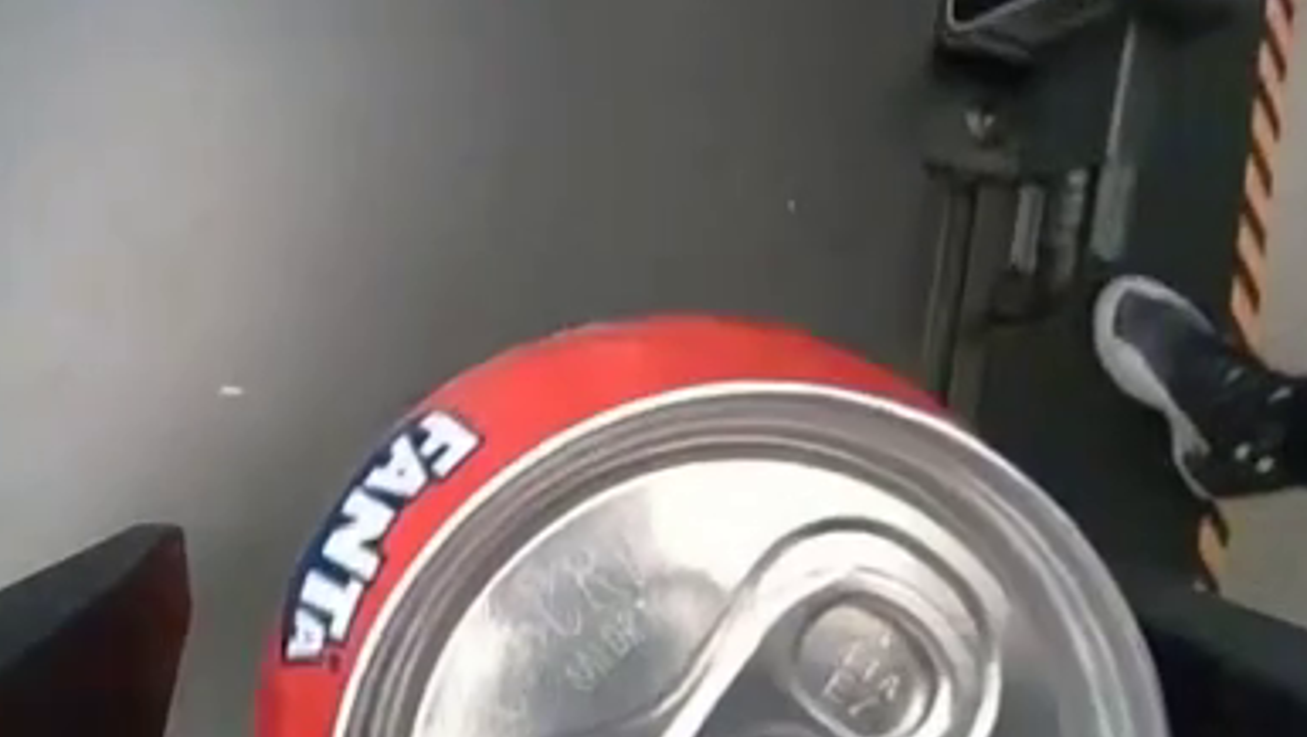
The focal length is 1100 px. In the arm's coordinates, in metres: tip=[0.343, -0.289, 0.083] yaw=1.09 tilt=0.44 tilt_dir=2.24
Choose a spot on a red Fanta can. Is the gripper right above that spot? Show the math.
Red Fanta can: pixel (721, 684)
Spot straight below the gripper: (596, 578)
Offset right in the picture ≈ -0.005 m (measured in the arm's xy plane; from this camera angle, the point appears right of the landing spot)
Offset up in the picture ≈ -0.001 m
Picture right, in the arm's axes = (cos(yaw), sin(yaw)) = (cos(1.09), sin(1.09)) = (0.462, 0.887)
Picture up, in the arm's axes = (-sin(yaw), cos(yaw)) = (-0.887, 0.462)
Move = offset right × picture right + offset up × picture up = -0.005 × (0.462, 0.887) + (-0.001) × (-0.887, 0.462) = (-0.001, -0.005) m
Goal = tip + move = (0.343, -0.289) + (-0.001, -0.005) = (0.342, -0.294) m
Distance to move = √((-0.001)² + (-0.005)²) = 0.005 m
Lined up (within 0.02 m)? 0.005 < 0.02, so yes
